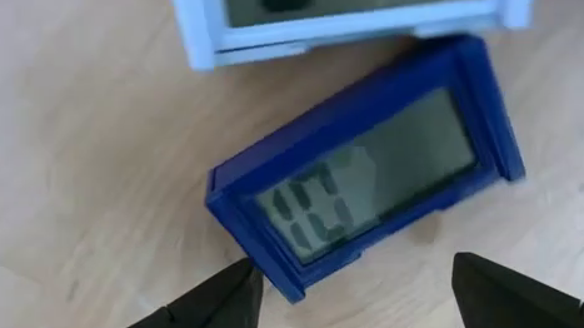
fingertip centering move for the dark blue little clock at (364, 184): 0.0 centimetres to the right and 2.8 centimetres up
